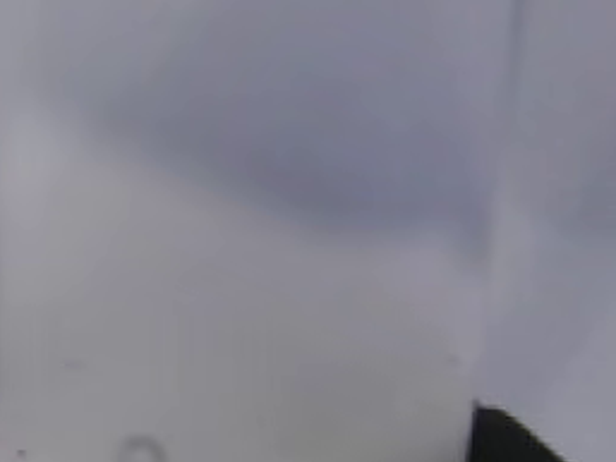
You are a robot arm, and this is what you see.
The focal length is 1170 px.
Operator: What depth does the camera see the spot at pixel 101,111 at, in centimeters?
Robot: Around 10.1cm
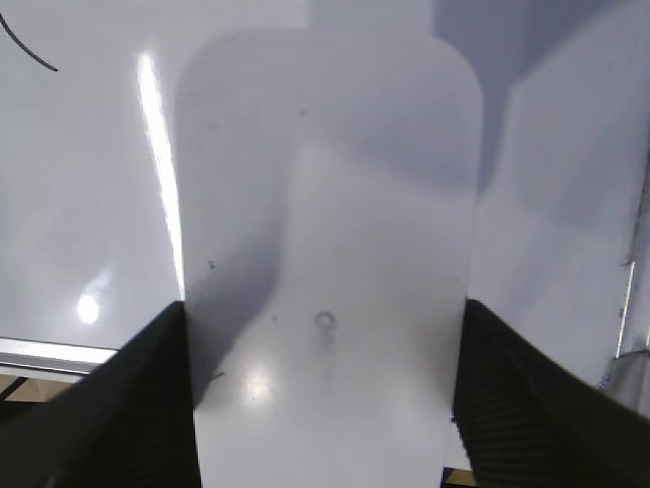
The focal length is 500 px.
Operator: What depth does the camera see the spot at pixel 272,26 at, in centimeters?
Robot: Around 18.6cm
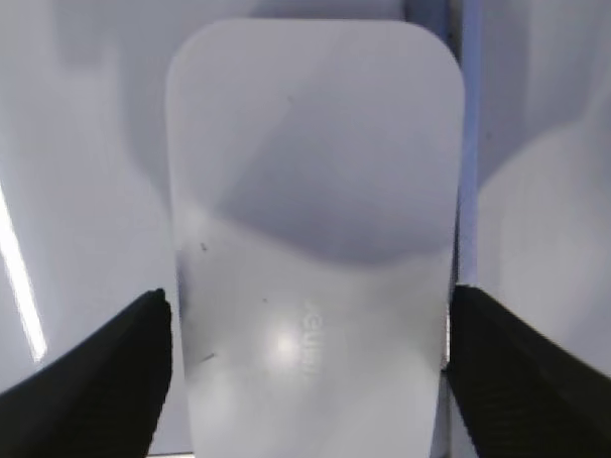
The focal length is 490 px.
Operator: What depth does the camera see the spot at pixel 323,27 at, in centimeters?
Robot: Around 10.3cm
